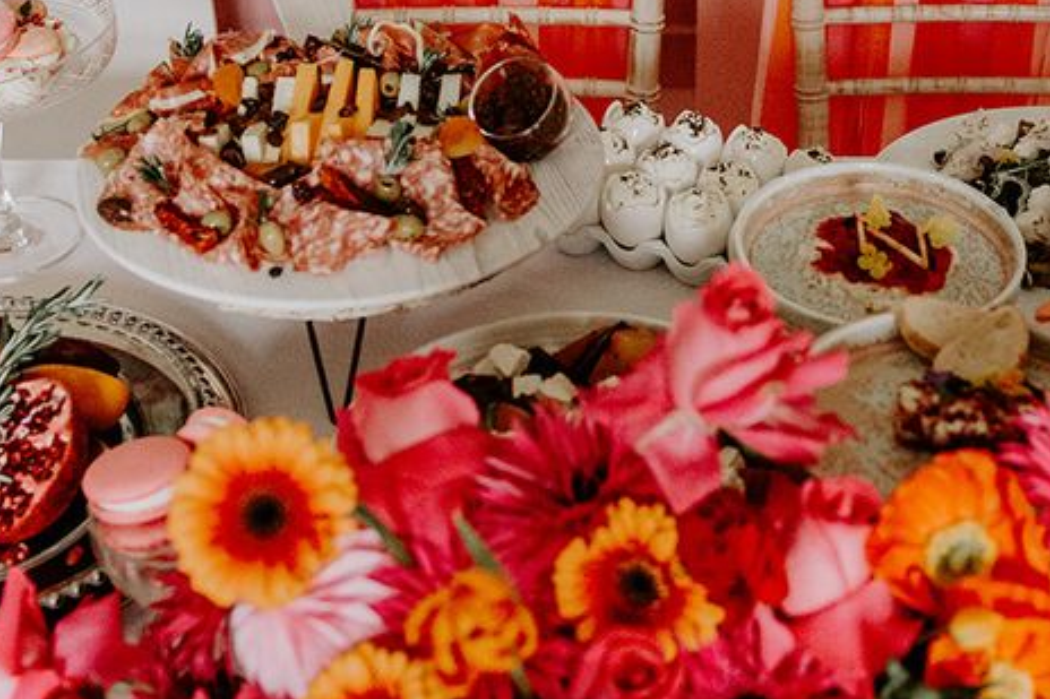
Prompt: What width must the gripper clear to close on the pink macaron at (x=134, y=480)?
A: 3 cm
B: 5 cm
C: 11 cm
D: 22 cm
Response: B

